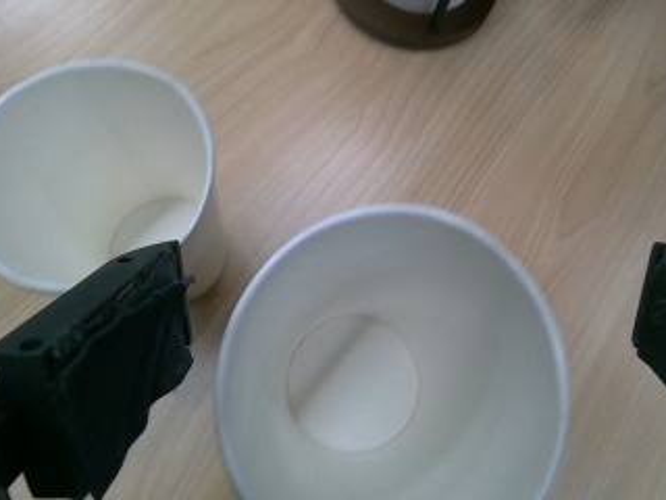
Operator: Range to the spot at pixel (473, 128)?
Robot: 0.257 metres
Operator: camera to the spot at pixel (111, 363) distance pls
Robot: 0.070 metres
Operator: distance camera the spot at pixel (26, 307)
Robot: 0.214 metres
Operator: Please tell me the depth of the spot at pixel (356, 182) as seen from the camera.
Robot: 0.243 metres
Operator: Checking: how far is the spot at pixel (196, 96) from my camera right now?
Robot: 0.253 metres
Operator: Along the viewing direction, how far away is the spot at pixel (587, 103)?
Robot: 0.268 metres
